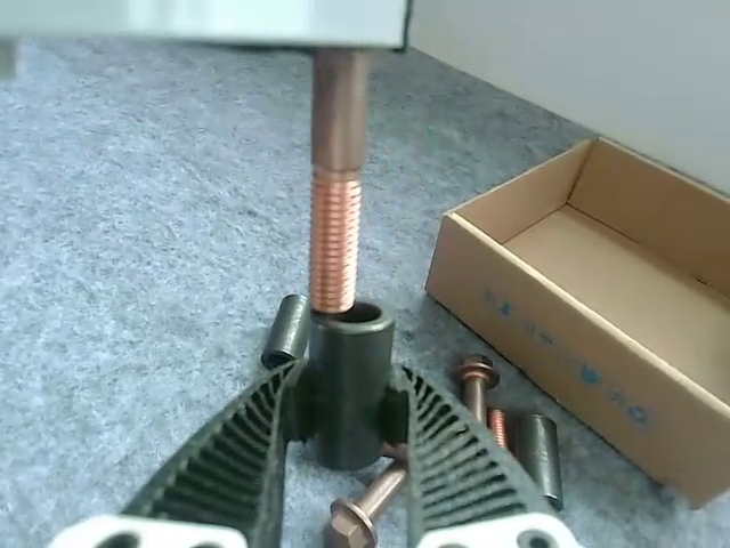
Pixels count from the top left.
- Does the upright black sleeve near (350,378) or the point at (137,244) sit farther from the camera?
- The point at (137,244).
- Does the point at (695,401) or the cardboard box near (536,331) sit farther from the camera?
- The cardboard box near (536,331).
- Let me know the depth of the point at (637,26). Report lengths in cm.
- About 38.8 cm.
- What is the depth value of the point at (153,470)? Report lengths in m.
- About 0.192 m.
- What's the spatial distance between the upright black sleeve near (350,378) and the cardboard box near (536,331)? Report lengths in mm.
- About 138 mm.
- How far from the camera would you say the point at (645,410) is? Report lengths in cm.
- About 19.7 cm.
